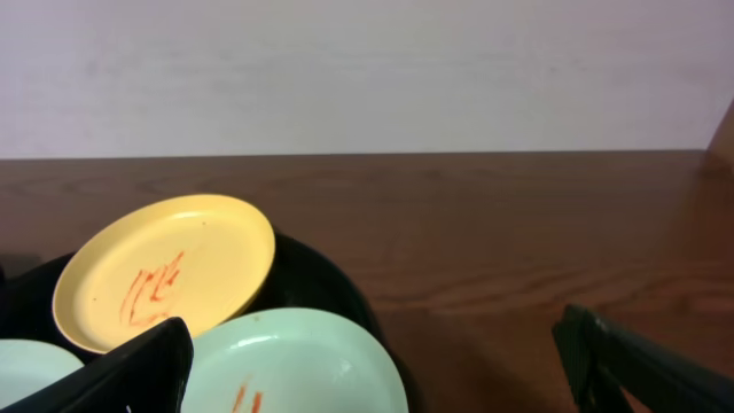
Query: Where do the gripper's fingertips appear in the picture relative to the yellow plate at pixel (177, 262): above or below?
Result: Below.
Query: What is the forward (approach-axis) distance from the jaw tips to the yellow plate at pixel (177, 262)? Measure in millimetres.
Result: 224 millimetres.
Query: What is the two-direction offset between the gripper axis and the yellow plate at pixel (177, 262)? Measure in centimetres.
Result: 17.8 centimetres to the left and 12.4 centimetres down.
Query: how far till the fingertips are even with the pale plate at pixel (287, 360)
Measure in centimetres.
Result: 12.0 centimetres.
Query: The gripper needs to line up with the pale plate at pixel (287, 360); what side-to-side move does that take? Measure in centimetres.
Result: 5.5 centimetres to the left.
